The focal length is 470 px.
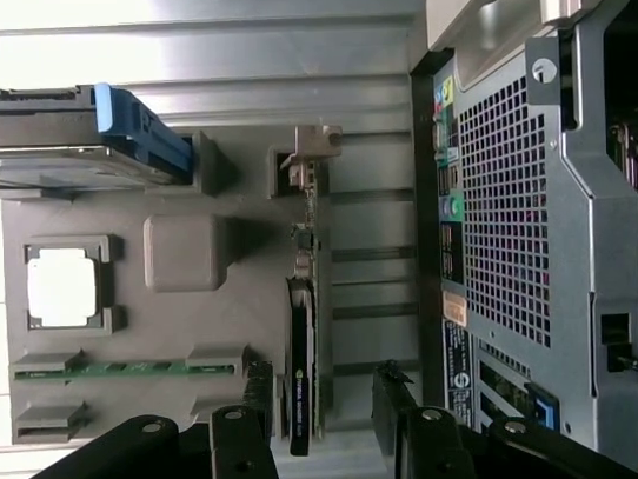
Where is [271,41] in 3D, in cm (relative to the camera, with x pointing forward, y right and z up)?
(31.1, -3.2, 13.4)

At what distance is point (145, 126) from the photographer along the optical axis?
0.179 meters

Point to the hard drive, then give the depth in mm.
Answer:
(33, 135), 153 mm

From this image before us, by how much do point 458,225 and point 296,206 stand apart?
105mm

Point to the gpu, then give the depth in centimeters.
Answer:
(304, 347), 23.8 centimeters

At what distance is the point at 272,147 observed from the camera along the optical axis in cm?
26.9

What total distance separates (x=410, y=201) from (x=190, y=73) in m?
0.173

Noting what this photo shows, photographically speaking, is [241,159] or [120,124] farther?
[241,159]

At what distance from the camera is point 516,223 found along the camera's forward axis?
0.205 m

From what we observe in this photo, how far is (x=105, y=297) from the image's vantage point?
0.295 metres

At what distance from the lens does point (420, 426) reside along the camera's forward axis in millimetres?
100

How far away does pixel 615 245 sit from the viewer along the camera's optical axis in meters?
0.155

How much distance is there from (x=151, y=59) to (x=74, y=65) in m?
0.052

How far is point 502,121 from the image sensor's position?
213 mm

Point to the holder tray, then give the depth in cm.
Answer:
(180,254), 16.9 cm

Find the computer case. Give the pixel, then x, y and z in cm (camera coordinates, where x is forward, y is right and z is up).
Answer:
(517, 218), at (20.4, 8.6, 0.9)

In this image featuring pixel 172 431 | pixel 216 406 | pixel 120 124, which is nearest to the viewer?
pixel 172 431

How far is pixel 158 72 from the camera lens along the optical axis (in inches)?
12.10

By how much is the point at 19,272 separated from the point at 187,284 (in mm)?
194

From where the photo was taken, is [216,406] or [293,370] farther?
[216,406]

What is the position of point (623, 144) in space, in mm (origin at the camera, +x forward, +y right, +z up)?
(308, 200, 63)
